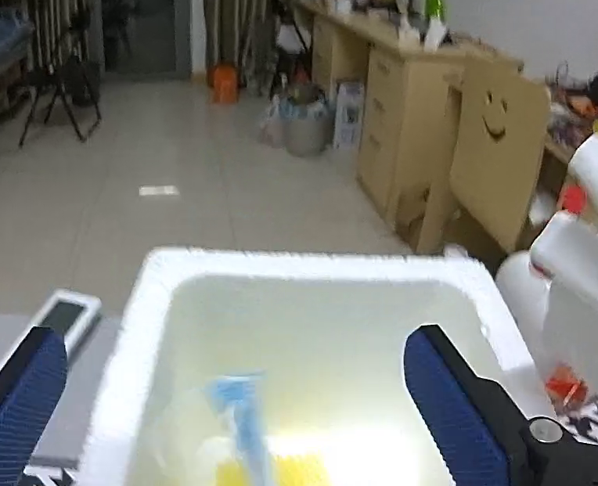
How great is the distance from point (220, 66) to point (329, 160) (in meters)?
1.141

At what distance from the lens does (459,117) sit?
122.6cm

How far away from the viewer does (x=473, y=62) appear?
109.3 centimetres

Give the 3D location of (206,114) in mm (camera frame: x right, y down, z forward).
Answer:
(-558, -781, 2825)

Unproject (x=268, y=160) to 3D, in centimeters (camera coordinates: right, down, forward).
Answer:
(-14.5, -40.5, 233.8)

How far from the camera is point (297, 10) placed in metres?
2.942

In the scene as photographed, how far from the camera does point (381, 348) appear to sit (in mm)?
240

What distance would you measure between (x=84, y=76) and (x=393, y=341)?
288.9 cm

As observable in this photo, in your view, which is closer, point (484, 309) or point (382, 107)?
point (484, 309)

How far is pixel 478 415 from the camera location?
7.8cm

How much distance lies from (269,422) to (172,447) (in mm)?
84

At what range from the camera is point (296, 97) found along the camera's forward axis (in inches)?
91.66

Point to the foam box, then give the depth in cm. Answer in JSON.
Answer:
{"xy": [143, 304], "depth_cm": 19.0}

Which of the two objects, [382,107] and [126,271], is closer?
[126,271]

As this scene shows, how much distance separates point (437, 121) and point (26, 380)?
5.676ft

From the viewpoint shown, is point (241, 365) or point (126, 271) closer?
point (241, 365)

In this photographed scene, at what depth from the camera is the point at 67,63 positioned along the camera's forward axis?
2.428 metres

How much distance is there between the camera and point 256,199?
2.019m
